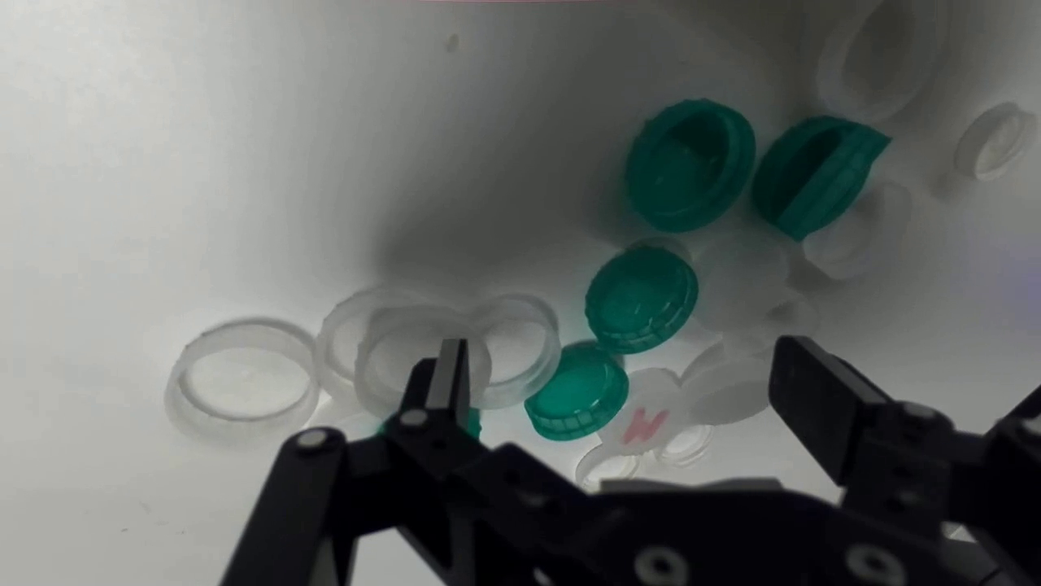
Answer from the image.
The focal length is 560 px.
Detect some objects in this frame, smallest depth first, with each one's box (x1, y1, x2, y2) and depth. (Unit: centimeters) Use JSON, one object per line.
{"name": "white plastic bottle cap", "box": [164, 320, 319, 447], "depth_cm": 16.7}
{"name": "clear plastic ring", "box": [164, 320, 319, 447], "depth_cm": 16.9}
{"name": "green plastic bottle cap", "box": [751, 116, 891, 242], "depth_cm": 17.1}
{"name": "white plastic bottle cap", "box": [315, 286, 426, 413], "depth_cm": 17.1}
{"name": "green plastic bottle cap", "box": [625, 99, 756, 233], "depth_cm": 17.6}
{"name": "white plastic bottle cap", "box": [801, 0, 950, 124], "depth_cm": 17.9}
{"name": "white plastic bottle cap", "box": [355, 305, 491, 418], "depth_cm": 17.9}
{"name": "white plastic bottle cap", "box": [306, 396, 382, 440], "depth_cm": 19.1}
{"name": "white plastic bottle cap", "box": [473, 295, 561, 409], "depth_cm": 19.4}
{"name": "green plastic bottle cap", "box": [585, 246, 699, 354], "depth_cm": 19.7}
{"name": "white plastic bottle cap", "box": [694, 232, 789, 333], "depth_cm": 21.0}
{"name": "green plastic bottle cap", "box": [525, 343, 629, 441], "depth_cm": 21.1}
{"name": "white plastic bottle cap", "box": [955, 103, 1038, 181], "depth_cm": 21.8}
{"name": "white plastic bottle cap", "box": [802, 181, 913, 280], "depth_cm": 22.6}
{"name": "white plastic bottle cap", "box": [597, 368, 689, 455], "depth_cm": 23.1}
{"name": "white plastic bottle cap", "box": [721, 288, 821, 359], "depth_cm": 23.7}
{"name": "white plastic bottle cap", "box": [682, 343, 770, 426], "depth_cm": 23.8}
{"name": "white plastic bottle cap", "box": [575, 445, 640, 492], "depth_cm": 25.0}
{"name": "white plastic bottle cap", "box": [654, 425, 714, 468], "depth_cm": 26.8}

